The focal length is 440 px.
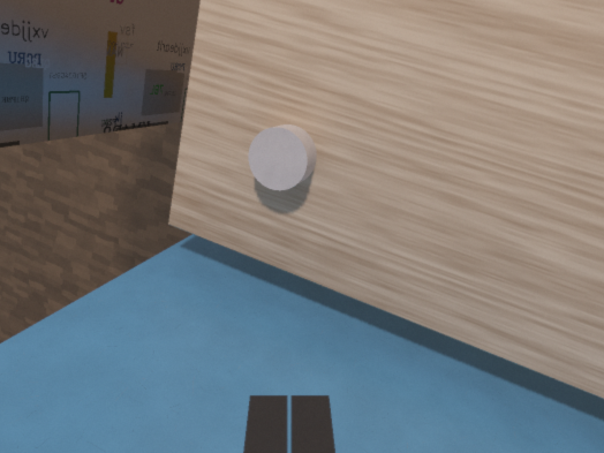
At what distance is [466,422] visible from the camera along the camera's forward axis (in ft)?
1.31

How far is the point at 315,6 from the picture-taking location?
1.268 feet

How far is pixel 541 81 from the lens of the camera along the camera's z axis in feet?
1.15

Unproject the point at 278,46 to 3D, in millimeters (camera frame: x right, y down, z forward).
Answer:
(-22, -165, 407)

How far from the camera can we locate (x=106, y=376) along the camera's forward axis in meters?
0.34

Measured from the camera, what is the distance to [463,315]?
42.5 cm

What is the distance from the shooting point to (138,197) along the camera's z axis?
1.64 m

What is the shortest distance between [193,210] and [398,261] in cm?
22.8

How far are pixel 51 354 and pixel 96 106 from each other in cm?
54.2

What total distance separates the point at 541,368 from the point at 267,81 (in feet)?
1.22

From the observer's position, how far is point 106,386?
0.33m

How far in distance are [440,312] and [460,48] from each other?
0.778 feet

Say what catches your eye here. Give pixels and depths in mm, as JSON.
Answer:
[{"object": "cap", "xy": [282, 157], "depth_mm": 404}]

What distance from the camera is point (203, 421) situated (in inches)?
12.83

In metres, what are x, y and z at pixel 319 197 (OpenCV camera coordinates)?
(0.017, -0.028, 0.436)
